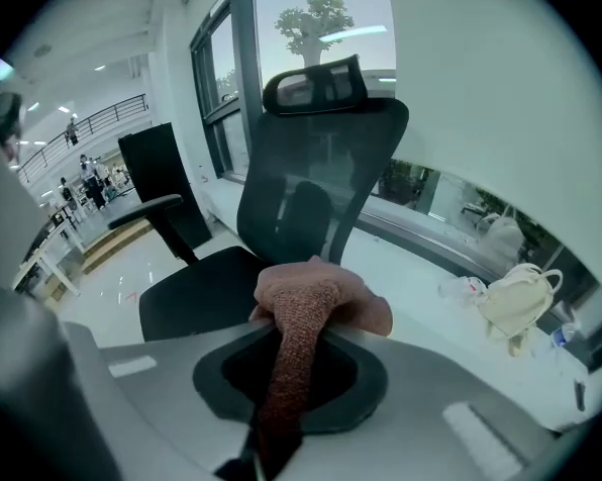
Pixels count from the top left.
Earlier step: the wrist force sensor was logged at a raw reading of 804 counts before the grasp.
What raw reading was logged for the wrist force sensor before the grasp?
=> 804 counts
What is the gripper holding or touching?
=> A reddish-brown fabric item
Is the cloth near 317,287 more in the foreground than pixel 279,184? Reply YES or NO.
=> YES
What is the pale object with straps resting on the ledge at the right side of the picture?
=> It is a cream-colored bag.
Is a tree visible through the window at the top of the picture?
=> Yes, a tree is visible.
